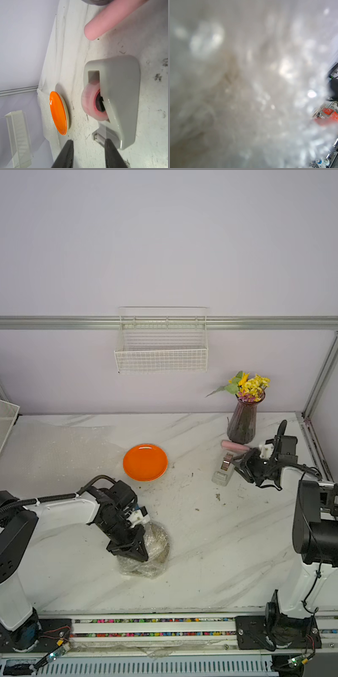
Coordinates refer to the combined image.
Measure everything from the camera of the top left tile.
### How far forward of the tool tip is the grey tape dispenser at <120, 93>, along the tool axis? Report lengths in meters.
Still 0.038 m.

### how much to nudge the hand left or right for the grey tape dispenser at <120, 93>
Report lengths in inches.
Just about 1.4 in right.

